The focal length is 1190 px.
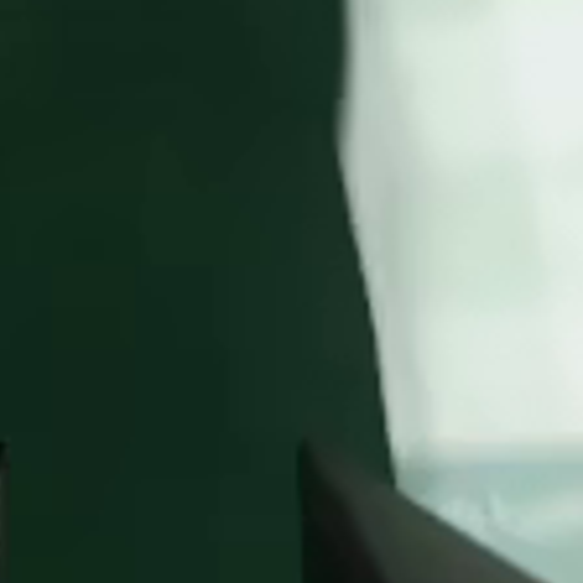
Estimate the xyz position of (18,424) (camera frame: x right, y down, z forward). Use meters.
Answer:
(-0.075, 0.037, 0.324)

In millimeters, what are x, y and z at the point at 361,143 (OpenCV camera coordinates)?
(19, -40, 322)

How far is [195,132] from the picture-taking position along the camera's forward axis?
12.40 inches

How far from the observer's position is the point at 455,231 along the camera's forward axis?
31.8cm

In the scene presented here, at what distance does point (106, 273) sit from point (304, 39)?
0.08 meters

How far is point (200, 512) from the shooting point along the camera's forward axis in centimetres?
31.9

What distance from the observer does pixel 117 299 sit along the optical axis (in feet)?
1.04

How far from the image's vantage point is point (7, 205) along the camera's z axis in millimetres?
322

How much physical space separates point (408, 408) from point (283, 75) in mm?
97

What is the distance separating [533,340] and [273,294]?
0.221 feet

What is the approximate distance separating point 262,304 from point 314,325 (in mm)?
15

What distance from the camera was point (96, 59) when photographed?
0.32 metres

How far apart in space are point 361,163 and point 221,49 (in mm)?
49

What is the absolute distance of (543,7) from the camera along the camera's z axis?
0.976 ft

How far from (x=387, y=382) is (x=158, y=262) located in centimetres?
7.2

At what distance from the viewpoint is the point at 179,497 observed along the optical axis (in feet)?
1.05

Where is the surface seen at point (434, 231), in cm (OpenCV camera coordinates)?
(3.7, -1.6, 32.0)

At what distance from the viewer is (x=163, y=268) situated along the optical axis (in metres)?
0.32
